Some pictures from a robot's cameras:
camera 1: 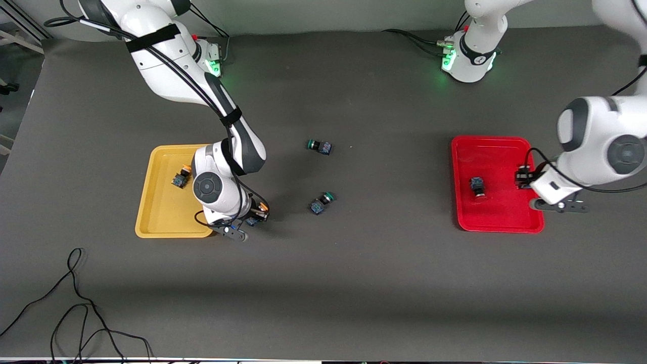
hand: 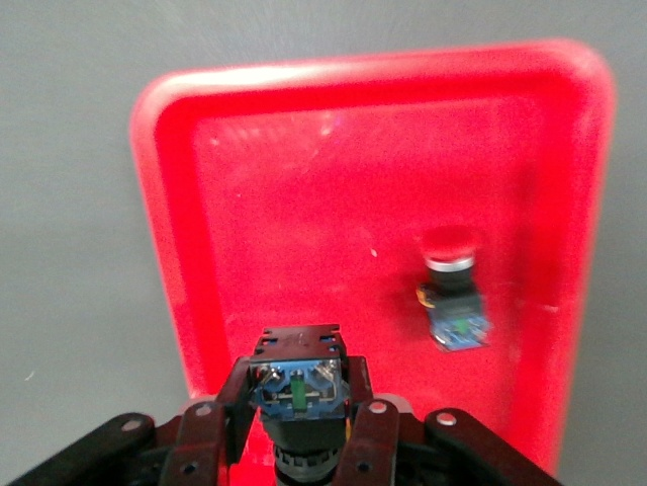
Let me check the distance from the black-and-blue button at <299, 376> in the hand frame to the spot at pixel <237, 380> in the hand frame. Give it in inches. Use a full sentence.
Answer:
A straight line from the black-and-blue button at <299, 376> in the hand frame to the spot at pixel <237, 380> in the hand frame would be 0.9 in long.
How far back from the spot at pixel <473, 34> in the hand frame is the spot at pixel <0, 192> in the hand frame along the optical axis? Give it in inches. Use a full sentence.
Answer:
From the viewpoint, the spot at pixel <0, 192> in the hand frame is farther than the spot at pixel <473, 34> in the hand frame by approximately 1.7 in.
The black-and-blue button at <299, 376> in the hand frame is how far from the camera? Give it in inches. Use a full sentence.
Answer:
Seen from the camera, the black-and-blue button at <299, 376> in the hand frame lies at a depth of 5.4 in.
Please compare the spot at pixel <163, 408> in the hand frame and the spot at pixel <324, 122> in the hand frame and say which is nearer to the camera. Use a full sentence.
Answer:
Measured from the camera, the closer of the spot at pixel <163, 408> in the hand frame and the spot at pixel <324, 122> in the hand frame is the spot at pixel <324, 122> in the hand frame.
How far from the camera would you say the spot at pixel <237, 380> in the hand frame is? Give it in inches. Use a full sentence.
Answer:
The distance from the camera to the spot at pixel <237, 380> in the hand frame is 5.5 in.
